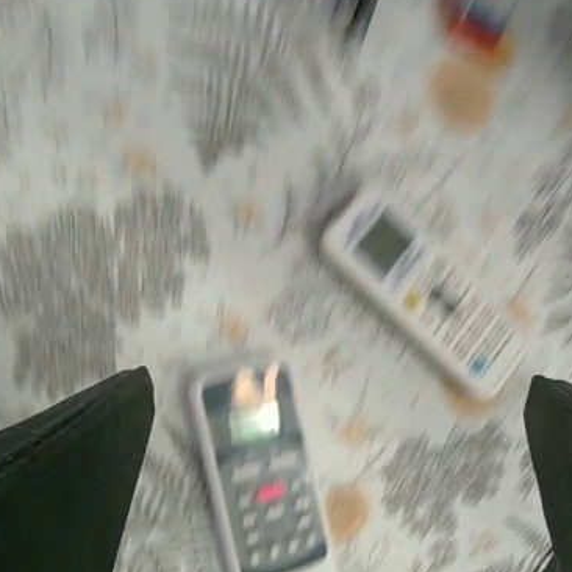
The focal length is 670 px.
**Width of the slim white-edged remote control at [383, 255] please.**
About 4.8 centimetres

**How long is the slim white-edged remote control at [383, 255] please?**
About 13.2 centimetres

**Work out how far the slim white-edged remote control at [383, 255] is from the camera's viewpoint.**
About 35.7 centimetres

